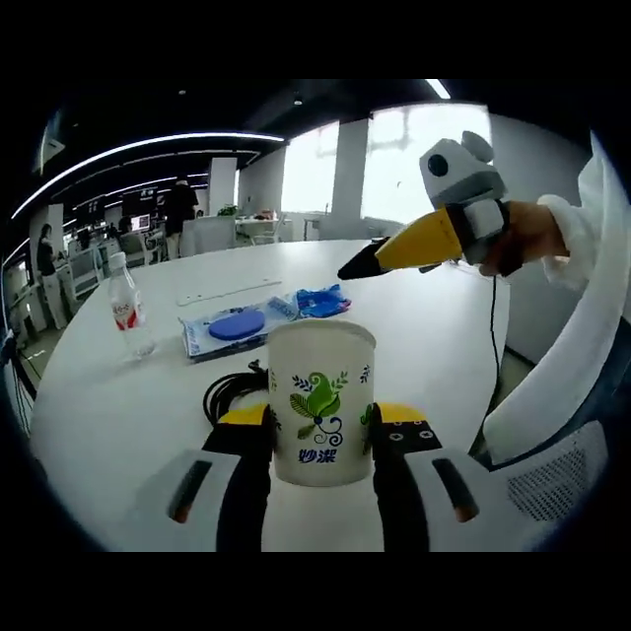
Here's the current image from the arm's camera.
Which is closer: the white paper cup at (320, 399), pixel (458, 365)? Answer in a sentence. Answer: The white paper cup at (320, 399) is nearer.
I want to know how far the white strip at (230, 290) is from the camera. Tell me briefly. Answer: About 51.2 centimeters.
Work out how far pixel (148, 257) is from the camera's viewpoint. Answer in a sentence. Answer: Its depth is about 193.2 centimeters.
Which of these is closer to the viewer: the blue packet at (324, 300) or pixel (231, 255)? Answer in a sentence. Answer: The blue packet at (324, 300) is nearer.
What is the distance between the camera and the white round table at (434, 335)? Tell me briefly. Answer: Depth: 38.7 centimeters.
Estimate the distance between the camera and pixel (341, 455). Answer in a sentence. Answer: The depth is 7.9 centimeters.
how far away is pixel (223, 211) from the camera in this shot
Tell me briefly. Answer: Roughly 312.4 centimeters.
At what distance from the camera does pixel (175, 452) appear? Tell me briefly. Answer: Maybe 14.2 centimeters.
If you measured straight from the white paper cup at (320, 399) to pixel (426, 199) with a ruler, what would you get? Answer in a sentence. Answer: That's roughly 268.5 centimeters.
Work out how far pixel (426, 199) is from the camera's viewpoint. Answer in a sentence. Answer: It's 199.8 centimeters away.
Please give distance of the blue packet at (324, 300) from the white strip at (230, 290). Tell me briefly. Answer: About 25.5 centimeters, straight-line.
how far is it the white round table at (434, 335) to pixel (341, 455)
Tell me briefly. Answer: Around 38.2 centimeters, point to point.
